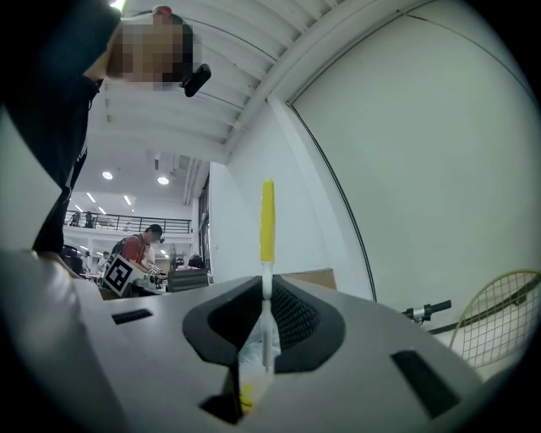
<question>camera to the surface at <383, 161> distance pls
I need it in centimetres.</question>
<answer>54.0 cm</answer>
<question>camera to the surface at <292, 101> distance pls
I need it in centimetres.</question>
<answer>109.7 cm</answer>
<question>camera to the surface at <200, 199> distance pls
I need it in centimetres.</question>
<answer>573.0 cm</answer>
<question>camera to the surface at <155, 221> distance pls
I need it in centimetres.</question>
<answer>457.2 cm</answer>
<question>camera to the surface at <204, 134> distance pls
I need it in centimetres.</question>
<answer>164.0 cm</answer>
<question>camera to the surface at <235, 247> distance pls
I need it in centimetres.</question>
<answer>146.2 cm</answer>
